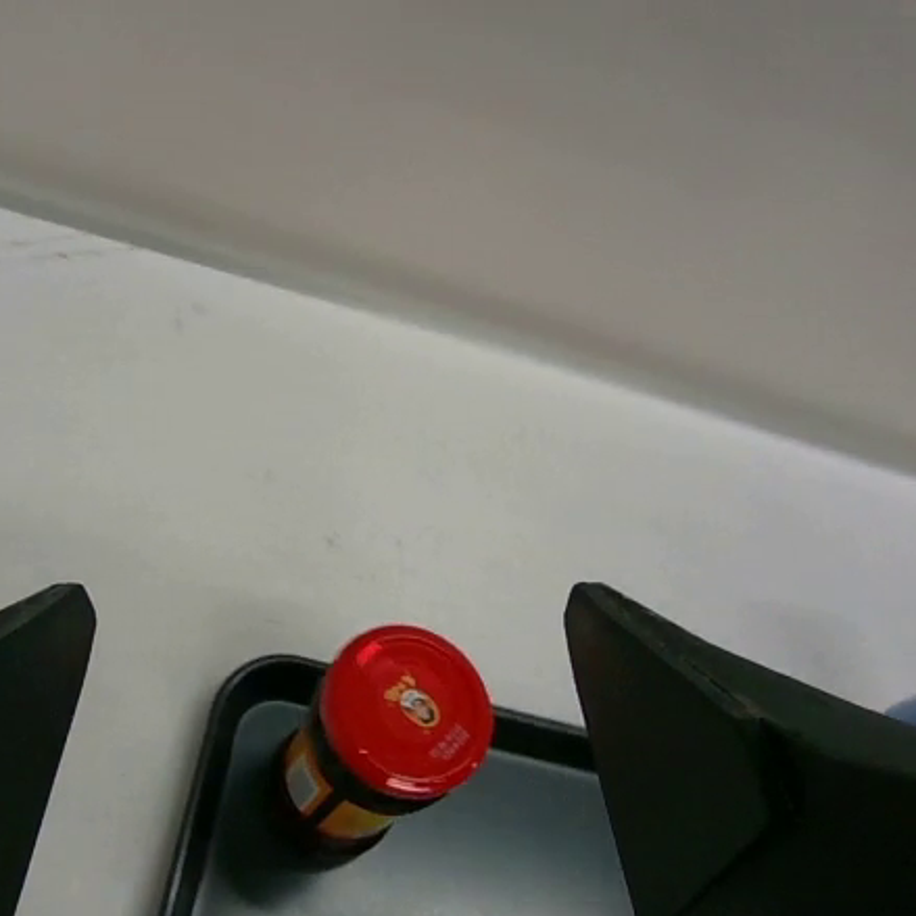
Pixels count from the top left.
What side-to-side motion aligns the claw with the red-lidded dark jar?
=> For the fingers to line up with the red-lidded dark jar, the hand should shift 2.0 cm to the right.
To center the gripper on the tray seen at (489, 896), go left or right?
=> In this image, the tray sits on the gripper's right.
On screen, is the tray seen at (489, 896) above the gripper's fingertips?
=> No.
